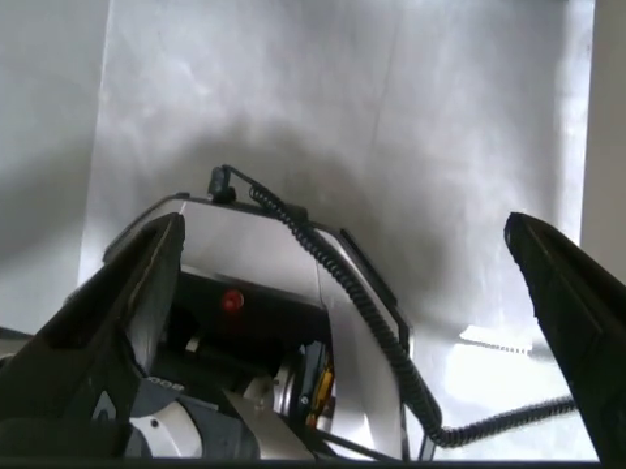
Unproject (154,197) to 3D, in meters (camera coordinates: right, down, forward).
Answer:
(-0.319, -0.075, 0.861)

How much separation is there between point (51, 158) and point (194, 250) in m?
0.439

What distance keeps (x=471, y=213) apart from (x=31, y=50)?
0.783 meters

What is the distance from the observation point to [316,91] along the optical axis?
0.758 m

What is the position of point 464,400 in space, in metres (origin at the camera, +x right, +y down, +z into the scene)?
(0.271, 0.297, 0.758)

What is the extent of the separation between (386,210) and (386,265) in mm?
96

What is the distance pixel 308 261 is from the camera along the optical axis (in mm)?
521

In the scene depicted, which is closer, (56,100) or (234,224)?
(234,224)

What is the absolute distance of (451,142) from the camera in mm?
707

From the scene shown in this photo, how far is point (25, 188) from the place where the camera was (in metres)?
0.765

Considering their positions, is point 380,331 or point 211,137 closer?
point 380,331

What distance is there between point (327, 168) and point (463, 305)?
336 millimetres

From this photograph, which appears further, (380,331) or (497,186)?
(497,186)

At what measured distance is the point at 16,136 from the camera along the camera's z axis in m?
0.725

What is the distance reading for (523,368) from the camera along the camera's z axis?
2.361 ft

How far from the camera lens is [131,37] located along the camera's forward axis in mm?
839

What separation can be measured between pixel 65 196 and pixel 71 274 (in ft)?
0.577

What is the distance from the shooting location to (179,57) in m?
0.819

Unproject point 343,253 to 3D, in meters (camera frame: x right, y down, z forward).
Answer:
(0.037, 0.022, 0.515)

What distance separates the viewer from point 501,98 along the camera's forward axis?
0.681 metres

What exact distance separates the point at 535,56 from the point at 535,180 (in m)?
0.194
